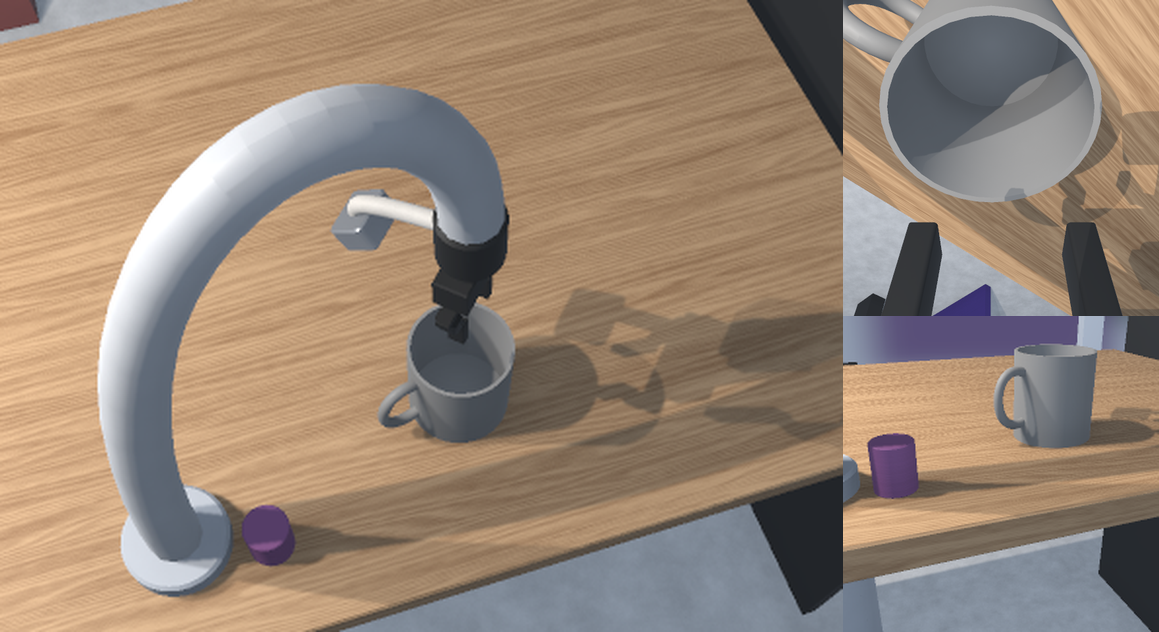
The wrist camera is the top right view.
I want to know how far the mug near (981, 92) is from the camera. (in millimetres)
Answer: Its depth is about 233 millimetres.
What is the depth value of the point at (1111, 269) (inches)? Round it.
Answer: The point at (1111, 269) sits about 14 inches away.
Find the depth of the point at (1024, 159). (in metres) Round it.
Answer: Looks like 0.18 metres.
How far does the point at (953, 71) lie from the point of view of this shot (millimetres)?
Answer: About 223 millimetres.
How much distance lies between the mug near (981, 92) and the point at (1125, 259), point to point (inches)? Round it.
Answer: I'd say 9 inches.
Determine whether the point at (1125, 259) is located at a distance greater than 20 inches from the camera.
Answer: no
